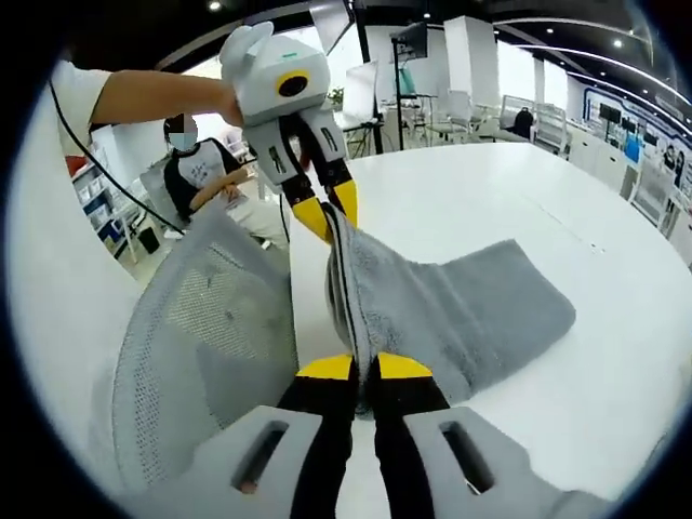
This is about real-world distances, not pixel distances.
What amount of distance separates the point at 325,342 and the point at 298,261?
17.4 centimetres

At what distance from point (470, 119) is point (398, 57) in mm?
2024

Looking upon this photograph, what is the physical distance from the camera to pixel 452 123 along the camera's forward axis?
9.090 feet

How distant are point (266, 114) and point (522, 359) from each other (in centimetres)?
36.7

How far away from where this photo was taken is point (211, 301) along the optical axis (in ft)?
0.745

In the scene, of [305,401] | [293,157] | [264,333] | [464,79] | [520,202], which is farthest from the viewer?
[464,79]

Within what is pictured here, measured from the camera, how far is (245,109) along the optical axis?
0.138 meters

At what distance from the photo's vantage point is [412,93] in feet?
5.104

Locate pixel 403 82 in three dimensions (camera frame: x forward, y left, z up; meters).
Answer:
(1.537, -0.390, 1.454)

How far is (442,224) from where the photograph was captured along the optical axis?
42.0 centimetres

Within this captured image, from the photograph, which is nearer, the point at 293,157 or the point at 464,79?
the point at 293,157

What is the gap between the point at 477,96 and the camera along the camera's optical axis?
10.245 feet

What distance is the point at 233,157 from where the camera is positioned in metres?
1.139

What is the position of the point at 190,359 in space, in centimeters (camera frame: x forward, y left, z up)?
(16.9, 17.2, -11.0)

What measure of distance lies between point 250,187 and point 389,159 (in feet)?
2.658

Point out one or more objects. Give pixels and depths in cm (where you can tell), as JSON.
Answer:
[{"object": "towel", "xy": [454, 308], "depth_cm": 27.0}, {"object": "seated person", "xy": [205, 151], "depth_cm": 94.2}, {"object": "chair", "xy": [205, 346], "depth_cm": 19.2}, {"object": "table", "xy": [562, 216]}]

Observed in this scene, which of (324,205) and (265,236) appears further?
(265,236)

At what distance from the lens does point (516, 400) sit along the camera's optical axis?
167mm
